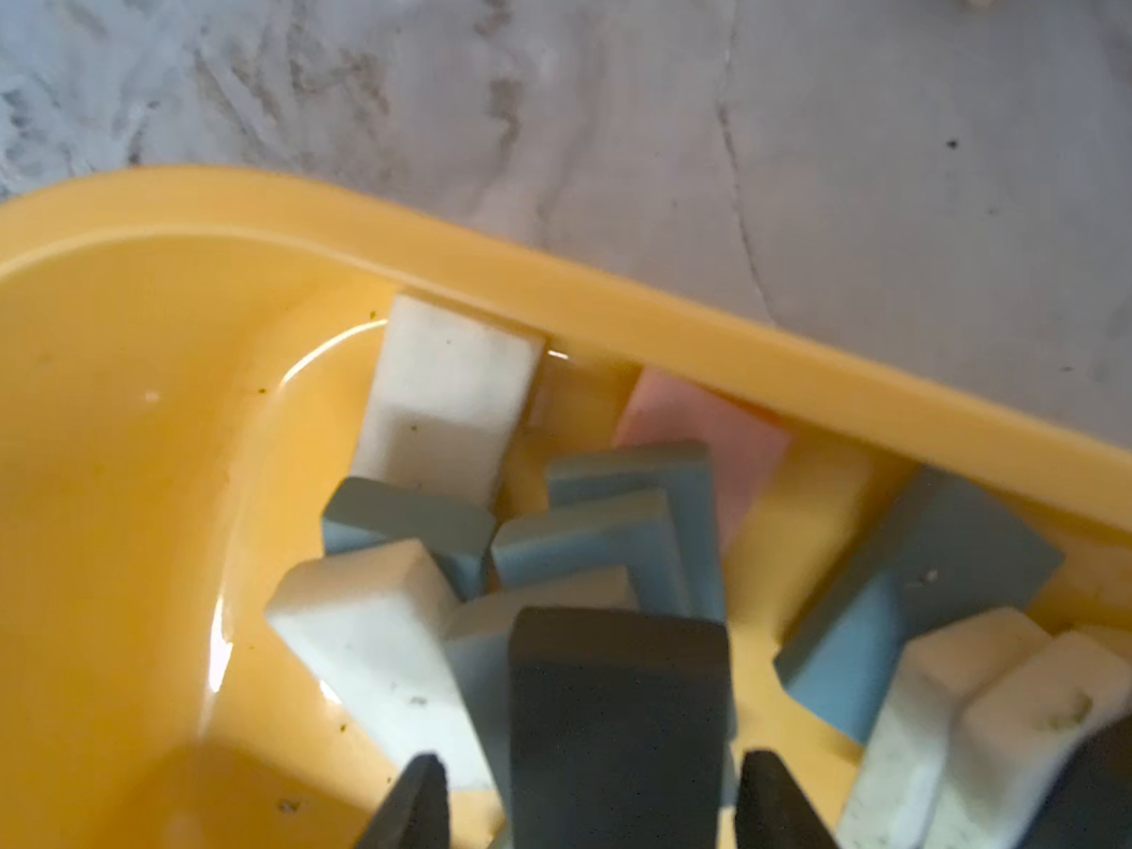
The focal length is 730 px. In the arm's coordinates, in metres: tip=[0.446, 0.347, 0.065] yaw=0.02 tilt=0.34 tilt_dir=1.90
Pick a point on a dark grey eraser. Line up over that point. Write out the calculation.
Dark grey eraser: at (616, 798)
Going straight down, the gripper lands at: (601, 795)
Gap right in the image ≈ 0.003 m
Gap up in the image ≈ 0.009 m
Image right, in the arm's axes = (cos(yaw), sin(yaw)) = (cos(0.02), sin(0.02)) = (1.000, 0.020)
Image up, in the arm's axes = (-sin(yaw), cos(yaw)) = (-0.020, 1.000)
Move = gap right * image right + gap up * image up = 0.003 * (1.000, 0.020) + 0.009 * (-0.020, 1.000) = (0.003, 0.009) m
Goal = tip + move = (0.446, 0.347) + (0.003, 0.009) = (0.449, 0.356) m
Distance to move = sqrt(0.003^2 + 0.009^2) = 0.009 m
Lined up before moving (within 0.02 m)? 0.009 < 0.02, so yes
